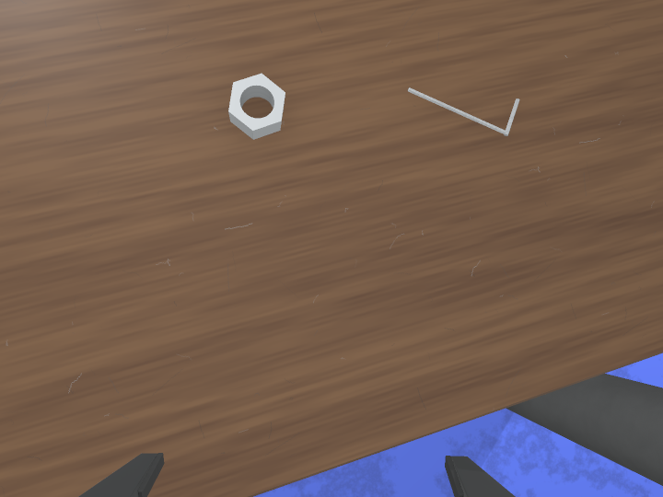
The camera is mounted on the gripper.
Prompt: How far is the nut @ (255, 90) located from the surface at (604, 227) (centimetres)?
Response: about 26.1 centimeters

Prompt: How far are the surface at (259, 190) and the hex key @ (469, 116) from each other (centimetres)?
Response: about 15.4 centimeters

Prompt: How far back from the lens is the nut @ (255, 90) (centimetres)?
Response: about 28.0 centimeters

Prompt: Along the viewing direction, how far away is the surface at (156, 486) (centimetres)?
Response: about 26.0 centimeters

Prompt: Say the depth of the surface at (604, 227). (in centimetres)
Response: about 32.0 centimeters

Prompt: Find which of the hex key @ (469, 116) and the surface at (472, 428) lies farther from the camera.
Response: the surface at (472, 428)

